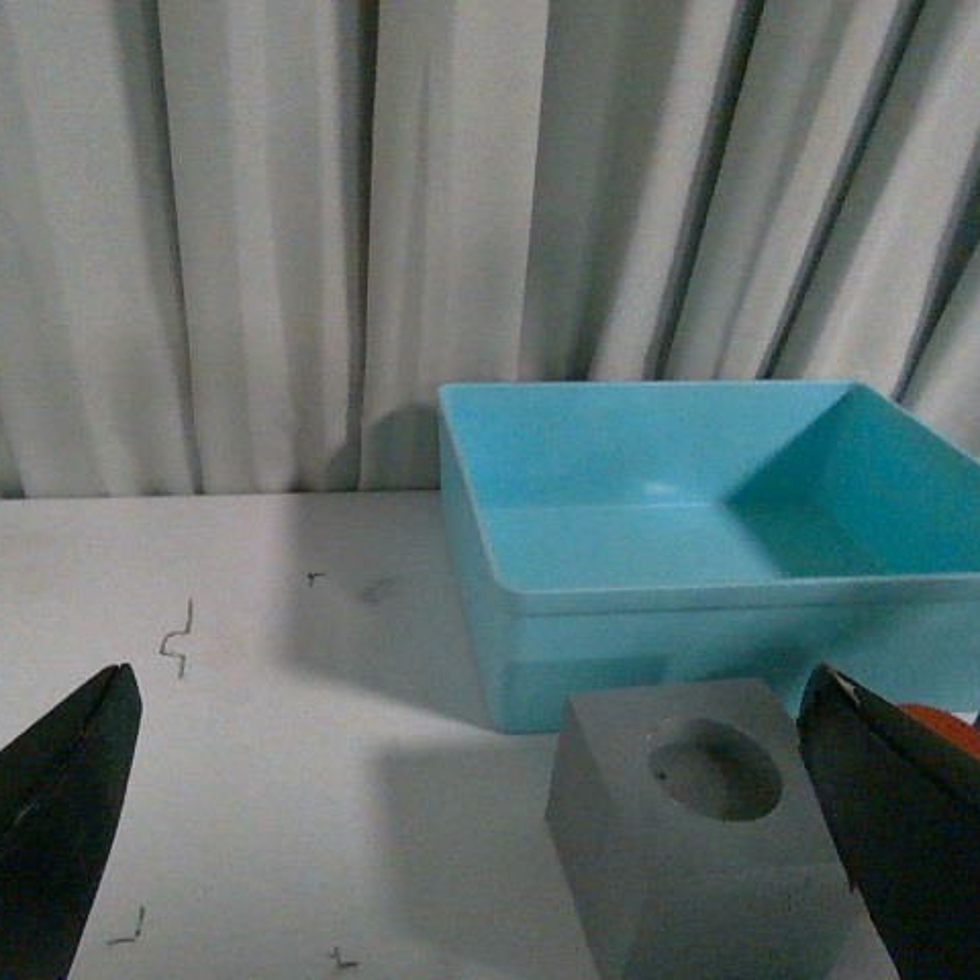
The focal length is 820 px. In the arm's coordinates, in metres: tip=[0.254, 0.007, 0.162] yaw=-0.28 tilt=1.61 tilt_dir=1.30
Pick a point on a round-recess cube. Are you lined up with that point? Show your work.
Round-recess cube: pixel (707, 819)
Going straight down, the gripper lands: below the picture
Offset right in the picture: about 0.112 m
Offset up in the picture: about 0.121 m
Picture right, in the arm's axes = (cos(yaw), sin(yaw)) = (cos(-0.28), sin(-0.28)) = (0.961, -0.276)
Picture up, in the arm's axes = (-sin(yaw), cos(yaw)) = (0.276, 0.961)
Move = offset right * picture right + offset up * picture up = 0.112 * (0.961, -0.276) + 0.121 * (0.276, 0.961) = (0.141, 0.085) m
Goal = tip + move = (0.254, 0.007) + (0.141, 0.085) = (0.395, 0.092) m
Distance to move = sqrt(0.141^2 + 0.085^2) = 0.165 m
Lined up (within 0.02 m)? 0.165 >= 0.02, so no
